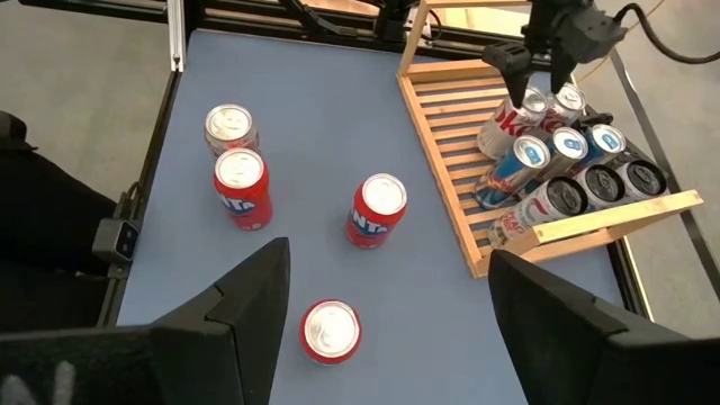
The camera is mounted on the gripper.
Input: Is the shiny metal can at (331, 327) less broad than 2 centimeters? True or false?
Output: false
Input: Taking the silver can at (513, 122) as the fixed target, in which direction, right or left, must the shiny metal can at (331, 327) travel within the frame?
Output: right
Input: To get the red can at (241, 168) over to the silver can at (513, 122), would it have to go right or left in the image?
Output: right
